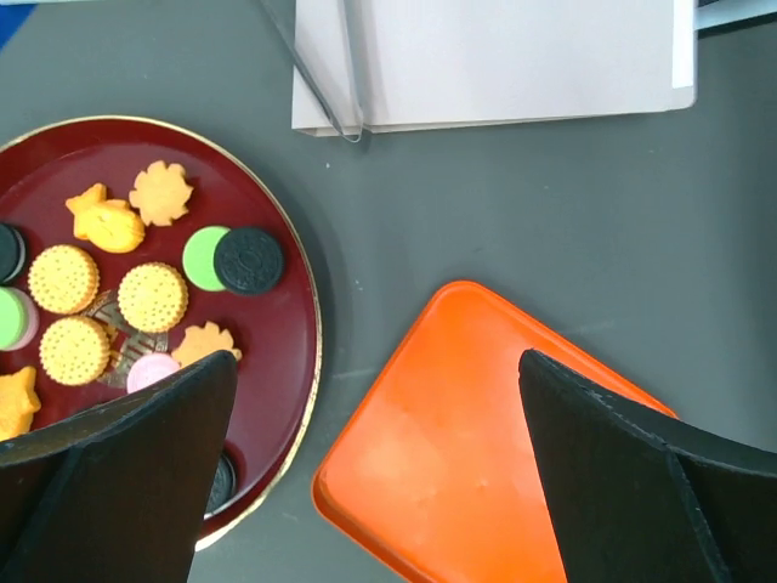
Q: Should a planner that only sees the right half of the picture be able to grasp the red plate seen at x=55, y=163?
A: no
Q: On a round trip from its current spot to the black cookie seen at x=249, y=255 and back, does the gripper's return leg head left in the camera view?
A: no
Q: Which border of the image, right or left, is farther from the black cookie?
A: right
